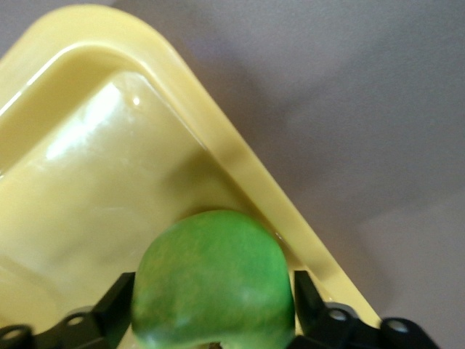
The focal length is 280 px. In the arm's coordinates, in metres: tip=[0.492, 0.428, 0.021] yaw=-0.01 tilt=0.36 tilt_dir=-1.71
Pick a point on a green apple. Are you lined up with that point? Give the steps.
Green apple: pixel (212, 283)
Spot straight below the gripper: (219, 250)
Offset right in the picture ≈ 0.005 m (measured parallel to the ground, though from here the point appears left of the landing spot)
Offset up in the picture ≈ 0.039 m (measured parallel to the ground, though from here the point appears below the landing spot)
Picture right, in the arm's axes = (cos(yaw), sin(yaw)) = (cos(-0.01), sin(-0.01)) = (1.000, -0.010)
Picture up, in the arm's axes = (-sin(yaw), cos(yaw)) = (0.010, 1.000)
Move = offset right · picture right + offset up · picture up = 0.005 · (1.000, -0.010) + 0.039 · (0.010, 1.000) = (0.005, 0.039) m
Target = tip + move = (0.492, 0.428) + (0.005, 0.039) = (0.497, 0.467) m
Distance to move = √(0.005² + 0.039²) = 0.039 m
Lined up (within 0.02 m)? 0.039 ≥ 0.02, so no
